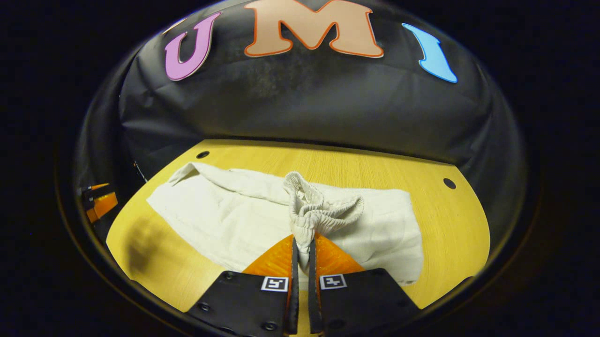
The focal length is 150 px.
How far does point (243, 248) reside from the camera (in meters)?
0.148

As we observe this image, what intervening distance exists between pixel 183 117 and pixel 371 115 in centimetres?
71.6

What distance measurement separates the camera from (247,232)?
0.544 ft

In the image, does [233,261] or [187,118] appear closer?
[233,261]

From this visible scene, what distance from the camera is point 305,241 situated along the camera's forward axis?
0.408ft

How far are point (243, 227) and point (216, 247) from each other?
5.2 cm

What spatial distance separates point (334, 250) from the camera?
0.104 meters

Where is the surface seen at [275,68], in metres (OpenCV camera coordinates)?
(-0.072, -0.340, 0.331)

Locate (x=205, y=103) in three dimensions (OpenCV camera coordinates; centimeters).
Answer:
(-36.0, -29.2, 42.3)

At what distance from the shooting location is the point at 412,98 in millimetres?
301

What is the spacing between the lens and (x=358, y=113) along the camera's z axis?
1.304ft

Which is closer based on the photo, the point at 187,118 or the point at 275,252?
the point at 275,252

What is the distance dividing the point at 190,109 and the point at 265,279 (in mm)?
662

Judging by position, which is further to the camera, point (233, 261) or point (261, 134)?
point (261, 134)

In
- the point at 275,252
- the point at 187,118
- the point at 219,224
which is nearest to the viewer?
the point at 275,252

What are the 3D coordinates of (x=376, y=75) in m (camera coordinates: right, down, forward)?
(0.208, -0.304, 0.291)

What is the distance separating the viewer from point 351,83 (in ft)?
1.079

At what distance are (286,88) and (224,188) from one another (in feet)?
1.182

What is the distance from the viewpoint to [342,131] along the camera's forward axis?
0.461m

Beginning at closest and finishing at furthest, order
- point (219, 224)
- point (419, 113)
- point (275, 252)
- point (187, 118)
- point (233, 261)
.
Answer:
1. point (275, 252)
2. point (233, 261)
3. point (219, 224)
4. point (419, 113)
5. point (187, 118)

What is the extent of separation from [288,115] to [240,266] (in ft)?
1.521

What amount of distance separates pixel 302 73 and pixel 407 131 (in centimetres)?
38.6

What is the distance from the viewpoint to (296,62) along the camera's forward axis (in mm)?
311
